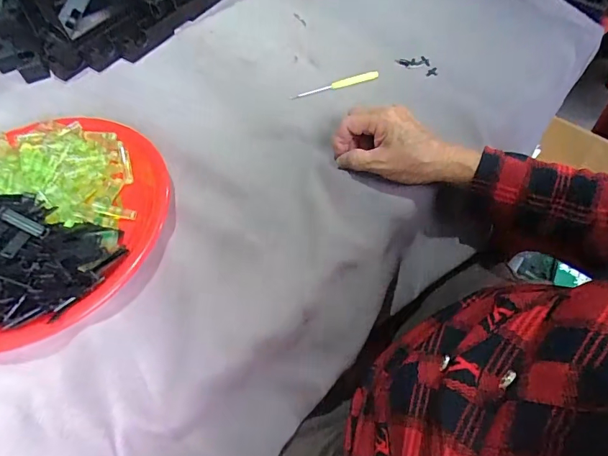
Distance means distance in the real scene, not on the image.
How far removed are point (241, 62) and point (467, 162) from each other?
34.5 centimetres

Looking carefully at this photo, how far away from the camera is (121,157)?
47.0 cm

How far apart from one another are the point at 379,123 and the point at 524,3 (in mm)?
392

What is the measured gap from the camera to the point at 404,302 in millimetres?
473

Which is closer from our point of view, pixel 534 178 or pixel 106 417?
pixel 106 417

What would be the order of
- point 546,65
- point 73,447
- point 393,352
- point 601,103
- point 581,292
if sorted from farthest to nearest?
point 601,103 → point 546,65 → point 393,352 → point 73,447 → point 581,292

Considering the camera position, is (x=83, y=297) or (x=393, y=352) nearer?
(x=83, y=297)

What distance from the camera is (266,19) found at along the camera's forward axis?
606 millimetres

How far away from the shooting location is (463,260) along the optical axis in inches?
18.21

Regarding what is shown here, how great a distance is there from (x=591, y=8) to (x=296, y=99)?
43.1 centimetres

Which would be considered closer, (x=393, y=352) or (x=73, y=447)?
(x=73, y=447)

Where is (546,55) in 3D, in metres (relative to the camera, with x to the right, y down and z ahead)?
(0.327, -0.234, 0.535)

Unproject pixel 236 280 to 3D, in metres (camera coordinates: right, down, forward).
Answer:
(-0.062, 0.048, 0.408)

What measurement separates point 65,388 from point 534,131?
0.584 m

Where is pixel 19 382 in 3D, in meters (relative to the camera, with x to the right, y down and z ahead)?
(-0.230, 0.124, 0.366)

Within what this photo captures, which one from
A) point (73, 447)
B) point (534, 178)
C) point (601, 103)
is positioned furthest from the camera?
point (601, 103)

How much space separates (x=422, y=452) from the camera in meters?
0.296

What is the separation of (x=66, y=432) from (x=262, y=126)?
0.350 meters

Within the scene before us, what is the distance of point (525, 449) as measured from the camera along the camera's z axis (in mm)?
201

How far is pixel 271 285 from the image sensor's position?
40.8 centimetres

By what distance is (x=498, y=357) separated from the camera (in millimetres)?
283

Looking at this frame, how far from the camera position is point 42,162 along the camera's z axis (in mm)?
444

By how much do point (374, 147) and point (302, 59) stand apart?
0.219m
